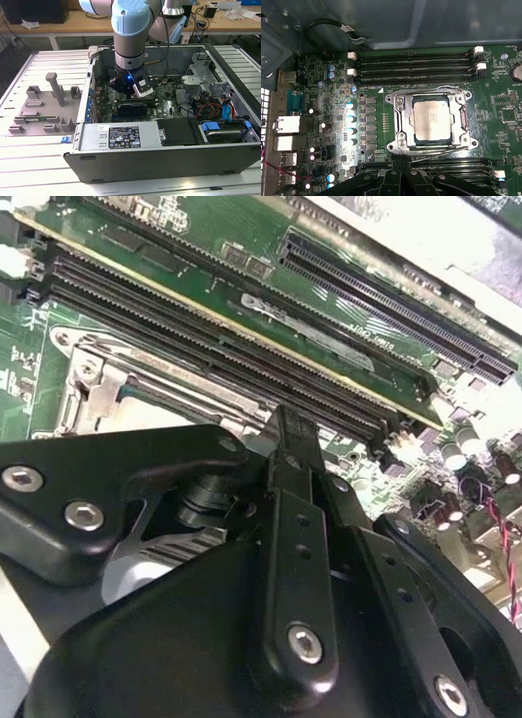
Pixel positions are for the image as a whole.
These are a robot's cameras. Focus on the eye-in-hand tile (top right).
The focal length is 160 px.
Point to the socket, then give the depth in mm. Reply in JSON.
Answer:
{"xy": [431, 122], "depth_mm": 182}

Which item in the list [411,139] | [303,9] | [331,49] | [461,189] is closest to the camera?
[461,189]

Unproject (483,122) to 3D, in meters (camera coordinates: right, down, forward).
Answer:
(0.109, 0.025, 0.189)

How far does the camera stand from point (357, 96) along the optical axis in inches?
7.76

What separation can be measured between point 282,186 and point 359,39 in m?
0.18

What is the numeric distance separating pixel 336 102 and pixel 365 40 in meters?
0.08

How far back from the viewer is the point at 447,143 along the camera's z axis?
18.2 cm

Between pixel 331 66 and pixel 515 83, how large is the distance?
0.745ft

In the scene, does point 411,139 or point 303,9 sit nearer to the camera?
point 303,9

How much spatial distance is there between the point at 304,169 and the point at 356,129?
0.07m

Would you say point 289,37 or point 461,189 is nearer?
point 461,189

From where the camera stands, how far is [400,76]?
0.655 feet

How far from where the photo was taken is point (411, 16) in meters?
0.16

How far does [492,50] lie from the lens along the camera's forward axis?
205 millimetres

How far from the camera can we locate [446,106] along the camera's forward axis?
0.19 m

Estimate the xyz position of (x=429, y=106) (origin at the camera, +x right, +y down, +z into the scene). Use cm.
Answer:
(4.5, 0.6, 18.6)

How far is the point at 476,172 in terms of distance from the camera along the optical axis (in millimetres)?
176

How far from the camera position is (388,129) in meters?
0.19
